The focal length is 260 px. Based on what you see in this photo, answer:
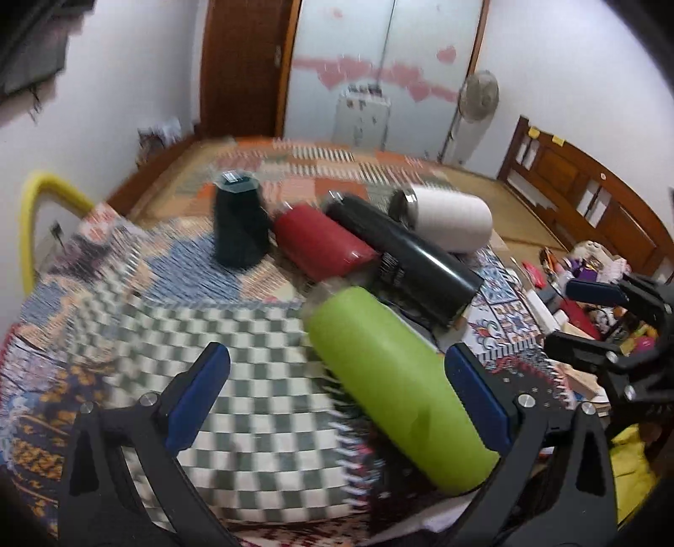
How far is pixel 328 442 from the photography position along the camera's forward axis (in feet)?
0.50

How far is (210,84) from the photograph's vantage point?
72.83 inches

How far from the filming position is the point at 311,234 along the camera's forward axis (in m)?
0.24

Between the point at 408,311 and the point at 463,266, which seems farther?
the point at 408,311

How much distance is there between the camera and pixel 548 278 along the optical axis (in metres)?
0.68

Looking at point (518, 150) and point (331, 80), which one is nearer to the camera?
point (518, 150)

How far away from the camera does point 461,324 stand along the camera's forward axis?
0.25 meters

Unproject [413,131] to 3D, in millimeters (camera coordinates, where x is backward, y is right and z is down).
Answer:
(-1936, 660, -1207)

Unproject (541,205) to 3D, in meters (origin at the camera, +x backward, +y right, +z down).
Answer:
(-1.122, 1.185, -0.381)

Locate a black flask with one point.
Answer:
[413, 261]

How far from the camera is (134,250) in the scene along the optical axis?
27.7 cm

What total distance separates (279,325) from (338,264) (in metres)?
0.07

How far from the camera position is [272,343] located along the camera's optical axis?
0.21 metres

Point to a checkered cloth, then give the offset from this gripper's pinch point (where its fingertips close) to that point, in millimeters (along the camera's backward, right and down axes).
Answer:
(236,362), offset (-58, -81, 38)

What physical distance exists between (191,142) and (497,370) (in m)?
1.40

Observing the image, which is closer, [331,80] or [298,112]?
[331,80]

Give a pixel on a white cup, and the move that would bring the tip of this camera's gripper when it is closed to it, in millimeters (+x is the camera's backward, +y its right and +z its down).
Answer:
(451, 219), offset (-156, 138, -98)

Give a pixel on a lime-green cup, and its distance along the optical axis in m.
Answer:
(396,378), 0.142 m

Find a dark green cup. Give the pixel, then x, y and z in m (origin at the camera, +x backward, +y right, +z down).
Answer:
(240, 227), at (-0.244, -0.097, -0.044)

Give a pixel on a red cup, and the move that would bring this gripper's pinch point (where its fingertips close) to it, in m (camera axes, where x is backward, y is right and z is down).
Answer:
(322, 244), offset (-0.102, -0.013, -0.059)

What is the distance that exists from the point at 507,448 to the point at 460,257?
1.077 ft

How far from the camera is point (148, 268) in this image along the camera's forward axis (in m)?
0.24

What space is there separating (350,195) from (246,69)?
256.4cm
